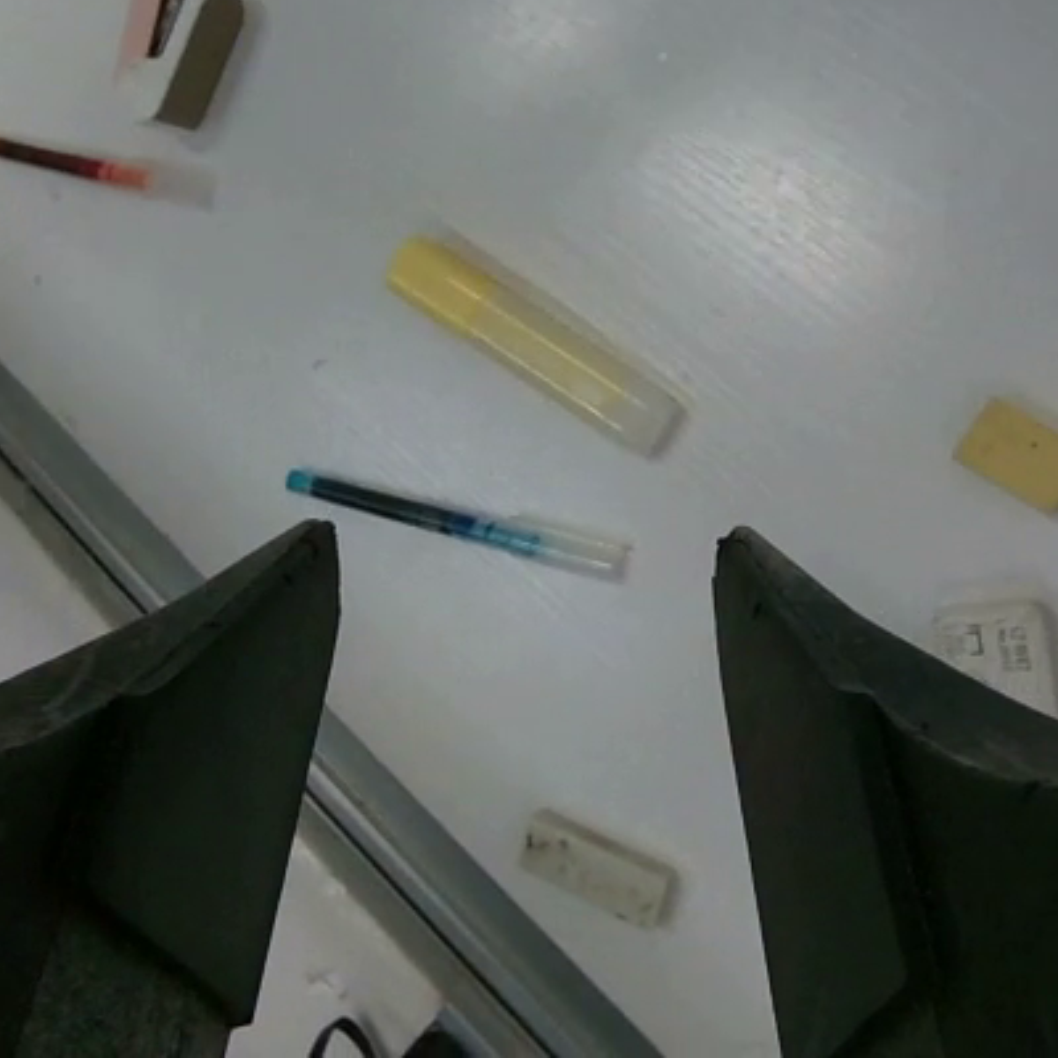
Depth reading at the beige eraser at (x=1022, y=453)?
approx. 30.1 centimetres
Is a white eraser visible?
yep
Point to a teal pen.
(x=456, y=522)
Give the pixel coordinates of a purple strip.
purple strip not found
